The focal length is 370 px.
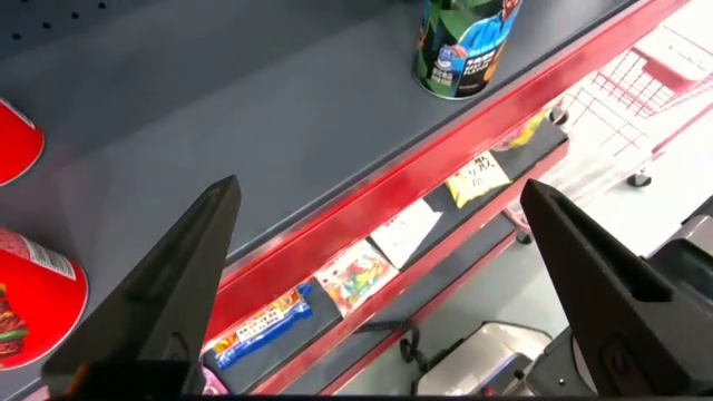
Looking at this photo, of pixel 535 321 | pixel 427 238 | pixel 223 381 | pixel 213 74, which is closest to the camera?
pixel 213 74

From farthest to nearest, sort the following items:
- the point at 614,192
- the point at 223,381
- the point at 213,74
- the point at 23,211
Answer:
the point at 614,192, the point at 223,381, the point at 213,74, the point at 23,211

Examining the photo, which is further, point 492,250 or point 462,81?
point 492,250

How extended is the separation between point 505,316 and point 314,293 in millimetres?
743

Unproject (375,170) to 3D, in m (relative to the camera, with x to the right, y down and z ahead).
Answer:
(0.014, -0.027, 0.263)

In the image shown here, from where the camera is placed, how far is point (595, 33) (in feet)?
1.104

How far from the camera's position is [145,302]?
0.078 metres

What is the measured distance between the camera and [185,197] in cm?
25.5

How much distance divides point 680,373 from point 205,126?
11.72 inches

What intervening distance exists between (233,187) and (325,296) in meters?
0.528

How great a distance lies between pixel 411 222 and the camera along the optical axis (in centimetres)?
67.4

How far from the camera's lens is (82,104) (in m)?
0.299

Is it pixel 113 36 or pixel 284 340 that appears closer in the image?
pixel 113 36

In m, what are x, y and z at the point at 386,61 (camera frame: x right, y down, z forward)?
(0.026, -0.128, 0.319)

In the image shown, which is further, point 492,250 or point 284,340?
point 492,250

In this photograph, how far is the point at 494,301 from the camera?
1.134 meters

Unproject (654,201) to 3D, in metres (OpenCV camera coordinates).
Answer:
(1.090, -0.028, 1.330)

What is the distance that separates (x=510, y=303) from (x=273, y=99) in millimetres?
1069

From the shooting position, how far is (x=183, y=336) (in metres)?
0.084

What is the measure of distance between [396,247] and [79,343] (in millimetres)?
606

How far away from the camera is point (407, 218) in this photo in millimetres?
673

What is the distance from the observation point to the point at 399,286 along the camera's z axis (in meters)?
0.662

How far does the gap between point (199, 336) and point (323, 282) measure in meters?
0.534
